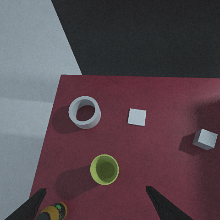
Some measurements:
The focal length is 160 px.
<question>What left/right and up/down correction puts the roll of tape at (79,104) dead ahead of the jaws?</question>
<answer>5.2 cm to the left; 5.7 cm up.</answer>
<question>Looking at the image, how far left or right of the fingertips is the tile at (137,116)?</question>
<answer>13.6 cm to the right.</answer>
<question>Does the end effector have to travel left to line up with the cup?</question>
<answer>No.</answer>
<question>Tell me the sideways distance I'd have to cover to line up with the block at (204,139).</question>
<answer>29.2 cm to the right.</answer>
